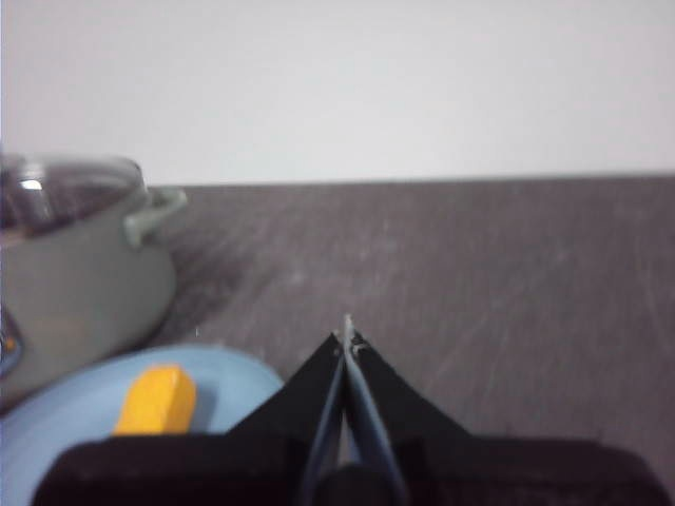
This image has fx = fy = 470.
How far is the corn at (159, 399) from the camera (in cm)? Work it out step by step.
Physical size ≈ 4.4 cm
Opposite edges: (124, 401), (195, 398)
Apparent size = √((195 − 124)² + (401 − 398)²) = 71 px
Depth = focal length × physical size ÷ apparent size = 470 × 4.4 ÷ 71 = 29.1 cm
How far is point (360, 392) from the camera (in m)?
0.10
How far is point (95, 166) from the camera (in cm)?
47.6
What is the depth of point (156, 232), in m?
0.40
